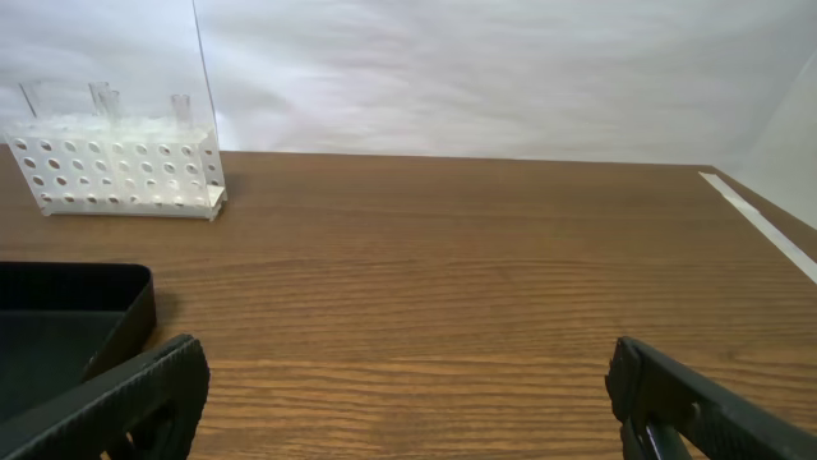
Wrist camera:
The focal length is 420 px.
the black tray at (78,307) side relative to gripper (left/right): Left.
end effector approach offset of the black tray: 15 cm.
